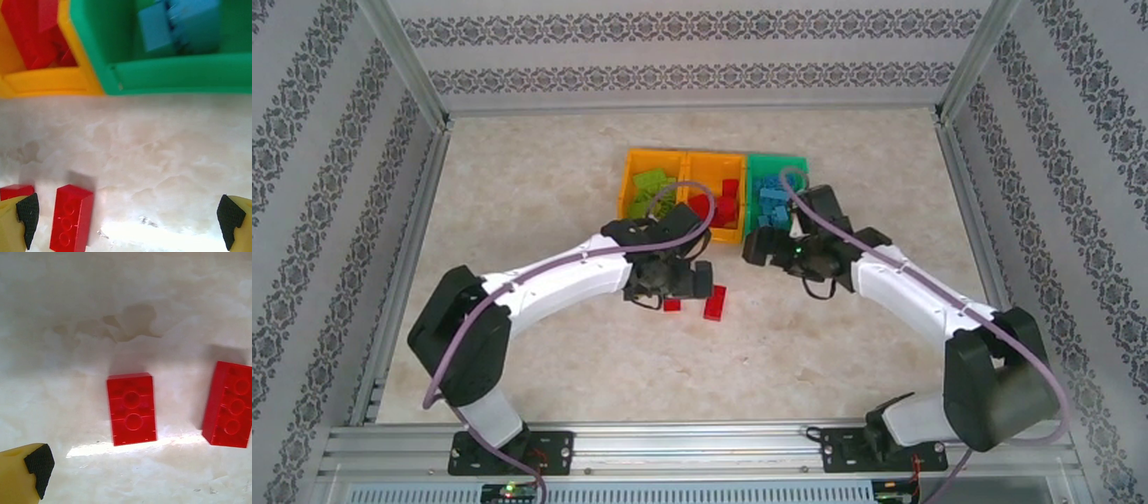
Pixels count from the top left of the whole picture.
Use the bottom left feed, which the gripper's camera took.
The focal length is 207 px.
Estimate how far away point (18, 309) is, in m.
0.142
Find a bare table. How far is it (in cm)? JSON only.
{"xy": [144, 299], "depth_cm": 15.3}
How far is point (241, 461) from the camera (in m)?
0.191
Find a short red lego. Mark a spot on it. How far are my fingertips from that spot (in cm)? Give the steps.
Where the fingertips would meet: pixel (153, 455), depth ≈ 9.4 cm
Short red lego: pixel (131, 408), depth ≈ 14.3 cm
Forward = object depth − fingertip depth = 14.3 − 9.4 = 4.9 cm
Right of the fingertips ≈ -1.5 cm
Down from the fingertips ≈ -1.4 cm
Total distance = √(forward² + right² + down²) = √(4.9² + (-1.5)² + (-1.4)²) = 5.3 cm
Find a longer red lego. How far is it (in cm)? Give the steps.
Pixel: (233, 404)
Edges: (221, 445), (241, 365)
Span in the image = √((241 − 221)² + (445 − 365)²) = 82 px
Real span ≈ 6.3 cm
Distance from the camera = focal length × real span ÷ span in the image = 207 × 6.3 ÷ 82 = 15.9 cm
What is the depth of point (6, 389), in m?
0.150
